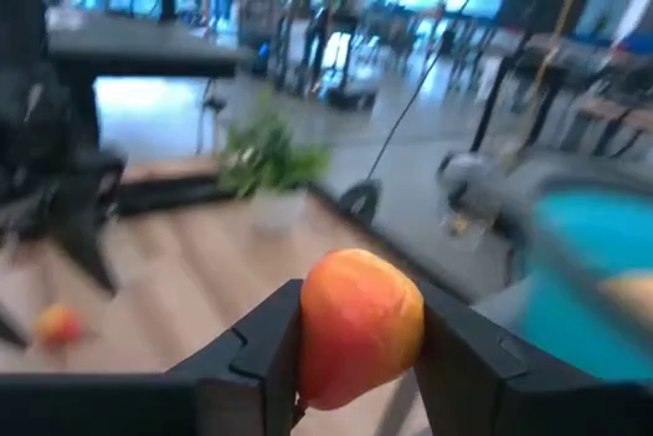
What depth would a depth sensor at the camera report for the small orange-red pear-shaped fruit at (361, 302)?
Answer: 3.4 in
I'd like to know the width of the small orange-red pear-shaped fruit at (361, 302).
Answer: 1.0 in
